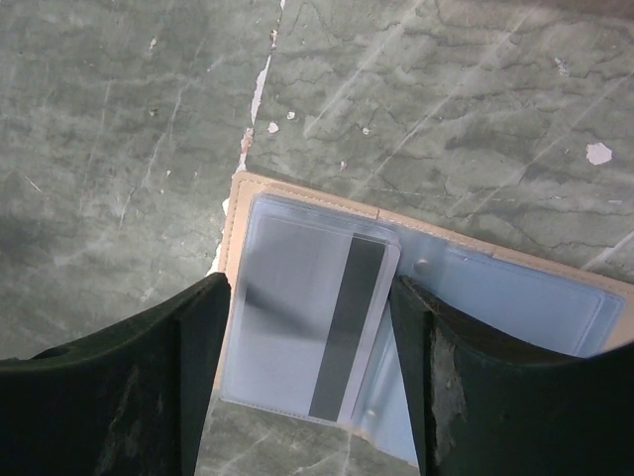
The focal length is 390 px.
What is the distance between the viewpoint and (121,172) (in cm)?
17.3

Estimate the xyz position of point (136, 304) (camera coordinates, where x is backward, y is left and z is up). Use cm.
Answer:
(-19.3, 9.4, -3.5)

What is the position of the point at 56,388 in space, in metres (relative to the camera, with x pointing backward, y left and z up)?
(-0.054, 0.038, -0.022)

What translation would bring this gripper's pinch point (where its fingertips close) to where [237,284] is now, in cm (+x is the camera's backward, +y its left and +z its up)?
(-1.1, 3.3, -0.3)

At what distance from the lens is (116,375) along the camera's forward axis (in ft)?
0.229

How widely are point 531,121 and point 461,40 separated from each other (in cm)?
3.5

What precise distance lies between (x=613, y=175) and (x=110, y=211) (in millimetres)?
202

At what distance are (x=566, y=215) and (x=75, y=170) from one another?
0.672ft

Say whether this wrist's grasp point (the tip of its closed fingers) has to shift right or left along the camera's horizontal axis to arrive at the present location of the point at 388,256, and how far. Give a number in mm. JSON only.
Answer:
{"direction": "right", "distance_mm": 27}

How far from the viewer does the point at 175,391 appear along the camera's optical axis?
9.8cm

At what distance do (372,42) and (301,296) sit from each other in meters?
0.097

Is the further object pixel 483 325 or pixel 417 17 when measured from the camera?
pixel 417 17

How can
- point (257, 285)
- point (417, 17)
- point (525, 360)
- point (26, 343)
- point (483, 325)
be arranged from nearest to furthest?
point (525, 360) → point (483, 325) → point (417, 17) → point (257, 285) → point (26, 343)

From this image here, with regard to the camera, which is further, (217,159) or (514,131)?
(217,159)

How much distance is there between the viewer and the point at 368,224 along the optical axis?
0.485 ft

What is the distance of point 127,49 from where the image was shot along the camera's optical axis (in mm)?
156

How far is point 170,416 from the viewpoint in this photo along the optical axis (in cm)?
9.4

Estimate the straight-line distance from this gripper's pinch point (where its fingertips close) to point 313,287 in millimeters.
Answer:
7

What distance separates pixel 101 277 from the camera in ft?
0.636

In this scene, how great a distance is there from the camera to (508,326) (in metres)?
0.145

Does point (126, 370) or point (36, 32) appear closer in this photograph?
point (126, 370)

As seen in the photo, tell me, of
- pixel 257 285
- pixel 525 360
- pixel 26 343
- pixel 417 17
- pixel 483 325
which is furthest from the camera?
pixel 26 343

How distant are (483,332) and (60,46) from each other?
195 mm

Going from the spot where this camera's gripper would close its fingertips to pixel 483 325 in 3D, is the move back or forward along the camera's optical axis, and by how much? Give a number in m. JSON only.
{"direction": "back", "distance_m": 0.057}

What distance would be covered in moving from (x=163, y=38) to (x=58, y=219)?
0.105m

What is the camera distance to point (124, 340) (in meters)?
0.084

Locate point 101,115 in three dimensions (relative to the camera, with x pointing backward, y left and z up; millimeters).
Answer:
(-168, 97, 52)
